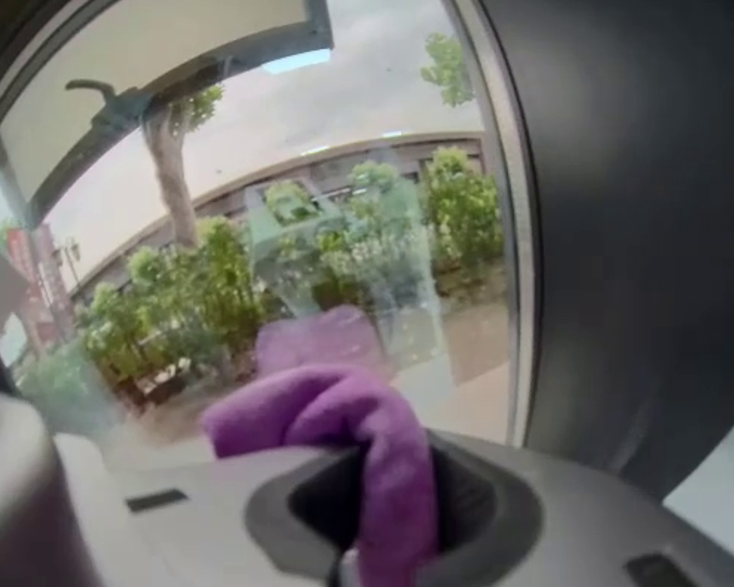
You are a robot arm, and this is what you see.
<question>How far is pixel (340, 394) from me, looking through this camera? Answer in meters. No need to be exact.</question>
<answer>About 0.09 m.</answer>
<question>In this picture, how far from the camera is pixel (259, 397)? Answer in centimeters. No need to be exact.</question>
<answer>Roughly 10 cm from the viewpoint.</answer>
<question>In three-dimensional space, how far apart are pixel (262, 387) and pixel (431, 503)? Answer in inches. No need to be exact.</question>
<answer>Looks like 4 in.</answer>
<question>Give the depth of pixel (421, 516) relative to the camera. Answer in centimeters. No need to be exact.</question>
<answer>I'd estimate 6 cm.</answer>
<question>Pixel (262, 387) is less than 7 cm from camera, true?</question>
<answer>no</answer>
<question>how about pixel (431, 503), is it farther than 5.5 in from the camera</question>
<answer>no</answer>
